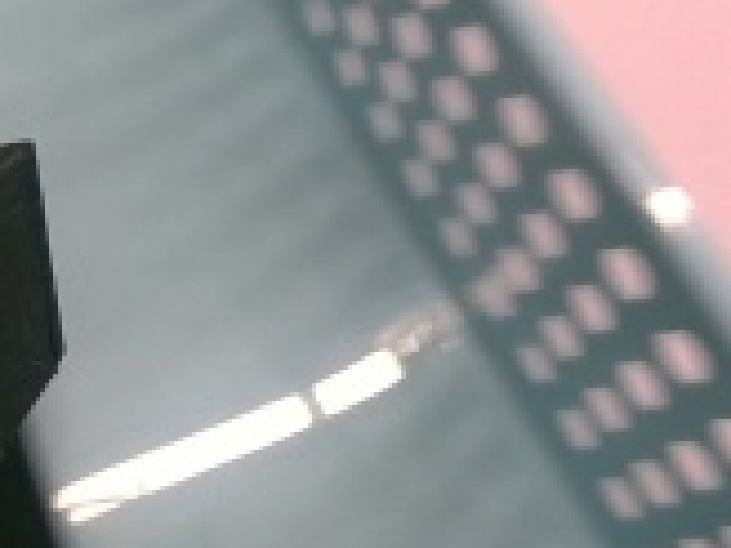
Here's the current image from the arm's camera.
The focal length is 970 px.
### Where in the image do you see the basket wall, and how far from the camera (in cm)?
(554, 260), 16.7 cm

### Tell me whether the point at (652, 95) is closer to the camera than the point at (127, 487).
Nope.

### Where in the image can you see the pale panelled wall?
No pale panelled wall in view, so I can't say.

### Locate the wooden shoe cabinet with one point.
There isn't a wooden shoe cabinet in this view.

